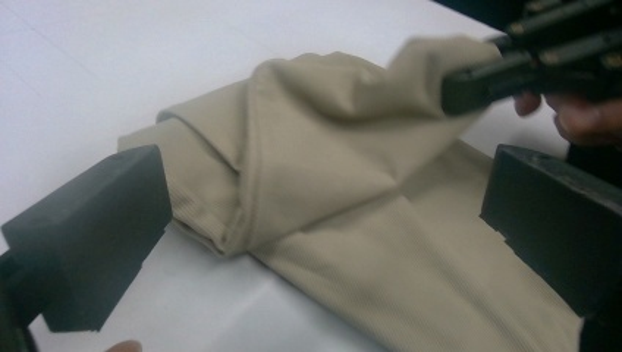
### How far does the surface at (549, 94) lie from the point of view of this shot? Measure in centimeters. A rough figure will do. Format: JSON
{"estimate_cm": 15}

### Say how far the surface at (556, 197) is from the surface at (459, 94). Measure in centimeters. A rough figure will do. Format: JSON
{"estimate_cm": 11}

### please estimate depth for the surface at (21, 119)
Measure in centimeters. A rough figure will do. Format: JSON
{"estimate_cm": 17}

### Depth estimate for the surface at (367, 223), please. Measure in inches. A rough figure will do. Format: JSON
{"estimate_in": 6}

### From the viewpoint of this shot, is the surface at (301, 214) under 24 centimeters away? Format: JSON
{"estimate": true}

